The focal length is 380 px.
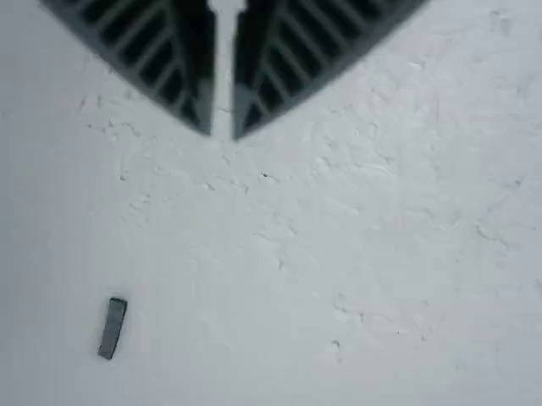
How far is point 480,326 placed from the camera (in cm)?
27.2

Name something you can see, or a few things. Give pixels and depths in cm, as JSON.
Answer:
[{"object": "small flat grey strip", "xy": [113, 326], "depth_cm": 30.2}]

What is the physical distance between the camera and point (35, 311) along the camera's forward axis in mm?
314

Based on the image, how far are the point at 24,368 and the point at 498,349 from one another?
13.93 inches

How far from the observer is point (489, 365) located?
264 mm

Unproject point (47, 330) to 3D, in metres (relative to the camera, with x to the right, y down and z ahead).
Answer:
(-0.174, 0.107, 0.309)

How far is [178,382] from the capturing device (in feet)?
0.936

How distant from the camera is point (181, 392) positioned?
0.928ft

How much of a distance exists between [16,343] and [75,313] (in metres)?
0.054

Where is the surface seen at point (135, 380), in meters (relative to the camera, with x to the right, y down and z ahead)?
(-0.098, 0.138, 0.290)

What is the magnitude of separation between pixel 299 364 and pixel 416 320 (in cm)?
9.0

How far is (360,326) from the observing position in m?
0.281

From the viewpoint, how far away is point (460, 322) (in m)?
0.274

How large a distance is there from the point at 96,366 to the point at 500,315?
0.981 feet

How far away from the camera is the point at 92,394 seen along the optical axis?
0.290 meters
